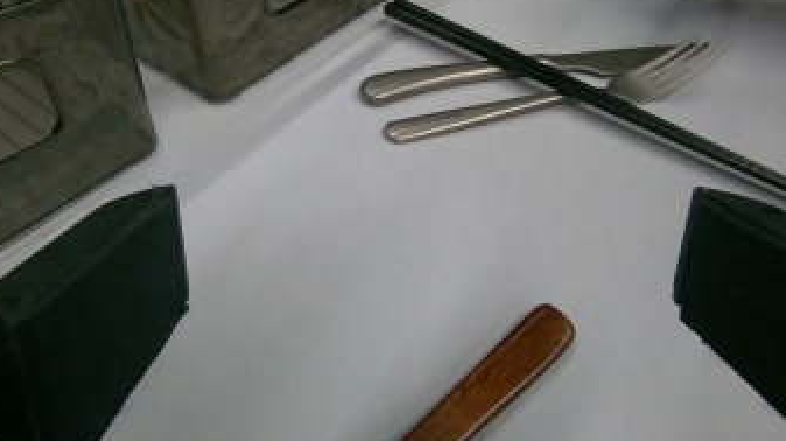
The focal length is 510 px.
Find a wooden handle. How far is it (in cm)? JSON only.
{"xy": [528, 351], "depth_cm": 16.2}
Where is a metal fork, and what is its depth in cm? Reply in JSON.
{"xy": [654, 80], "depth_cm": 28.3}
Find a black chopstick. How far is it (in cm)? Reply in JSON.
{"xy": [404, 10], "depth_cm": 29.1}
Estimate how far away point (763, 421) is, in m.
0.159
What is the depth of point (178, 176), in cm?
20.7
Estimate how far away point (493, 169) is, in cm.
22.6
